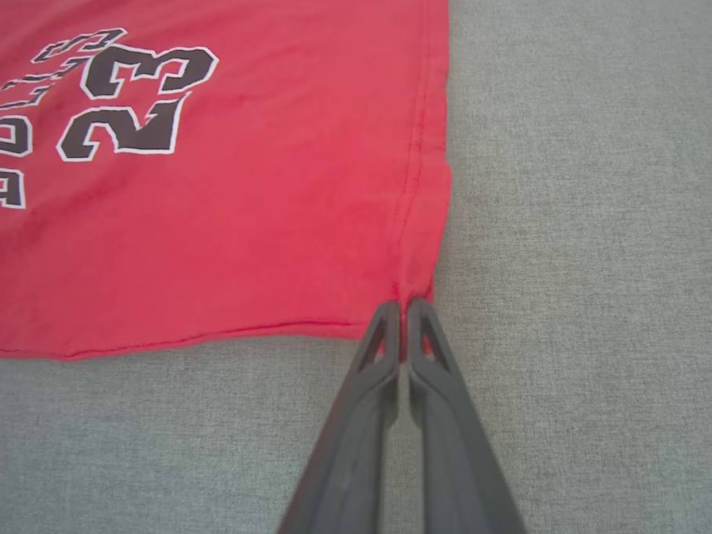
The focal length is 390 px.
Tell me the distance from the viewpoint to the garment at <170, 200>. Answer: About 0.223 m.
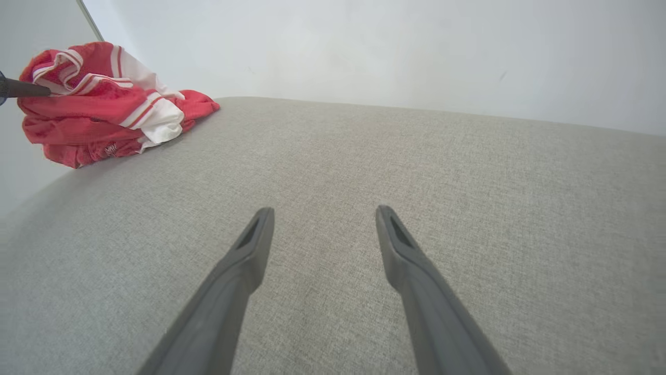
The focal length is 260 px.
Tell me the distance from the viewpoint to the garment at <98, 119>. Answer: About 0.301 m.
